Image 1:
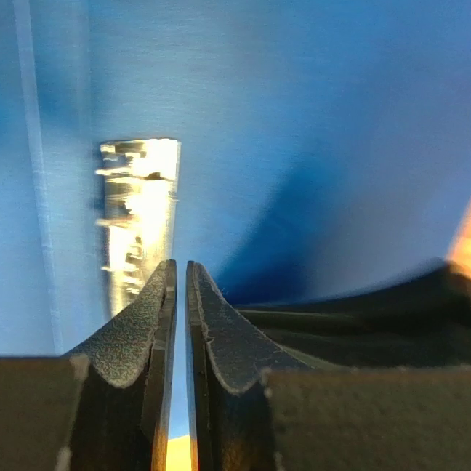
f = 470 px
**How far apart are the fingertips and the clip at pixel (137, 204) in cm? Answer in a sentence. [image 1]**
The gap from the gripper tips to the clip at pixel (137, 204) is around 6.4 cm.

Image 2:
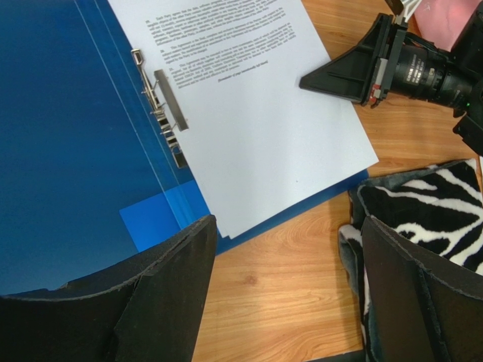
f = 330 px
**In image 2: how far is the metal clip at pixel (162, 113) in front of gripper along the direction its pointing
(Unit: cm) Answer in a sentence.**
In the gripper's forward direction, the gap from the tips to the metal clip at pixel (162, 113) measures 21.4 cm.

